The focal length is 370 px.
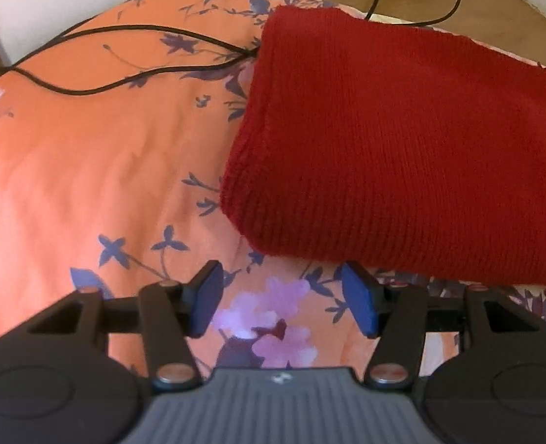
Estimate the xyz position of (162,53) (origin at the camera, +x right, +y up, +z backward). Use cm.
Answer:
(-9.3, 13.8, -27.1)

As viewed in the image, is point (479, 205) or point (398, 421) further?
point (479, 205)

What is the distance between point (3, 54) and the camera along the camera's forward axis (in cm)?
26.8

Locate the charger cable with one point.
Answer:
(130, 39)

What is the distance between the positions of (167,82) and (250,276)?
16.4cm

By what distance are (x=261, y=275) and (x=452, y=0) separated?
0.444 meters

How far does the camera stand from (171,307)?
92 millimetres

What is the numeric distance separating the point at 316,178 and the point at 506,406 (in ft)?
0.507

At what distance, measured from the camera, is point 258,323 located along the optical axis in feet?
0.607

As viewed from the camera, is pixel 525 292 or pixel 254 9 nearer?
pixel 525 292

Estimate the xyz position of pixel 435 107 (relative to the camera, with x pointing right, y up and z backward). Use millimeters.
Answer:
(119, 81, -237)

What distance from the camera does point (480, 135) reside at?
0.227 m

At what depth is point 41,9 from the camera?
0.256 meters

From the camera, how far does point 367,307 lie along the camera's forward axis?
0.105 m

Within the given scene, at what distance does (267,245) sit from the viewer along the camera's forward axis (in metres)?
0.190

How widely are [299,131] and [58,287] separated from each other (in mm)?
169

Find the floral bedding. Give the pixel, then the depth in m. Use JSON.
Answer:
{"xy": [57, 172], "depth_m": 0.219}

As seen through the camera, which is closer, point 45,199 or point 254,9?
point 45,199

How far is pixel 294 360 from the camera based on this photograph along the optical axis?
177 mm
